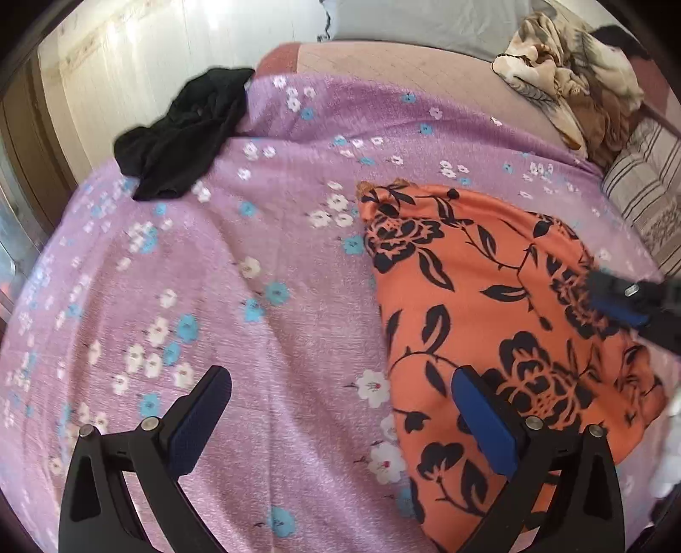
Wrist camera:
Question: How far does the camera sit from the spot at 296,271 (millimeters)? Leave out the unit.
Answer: 223

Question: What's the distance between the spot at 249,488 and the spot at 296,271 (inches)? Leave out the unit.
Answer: 6.8

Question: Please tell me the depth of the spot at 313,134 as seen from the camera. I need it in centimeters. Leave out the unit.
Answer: 39.7

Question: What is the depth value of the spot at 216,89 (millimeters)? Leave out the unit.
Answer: 366

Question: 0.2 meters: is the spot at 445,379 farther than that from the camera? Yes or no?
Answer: no

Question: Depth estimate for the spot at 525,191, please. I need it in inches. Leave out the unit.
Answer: 12.3

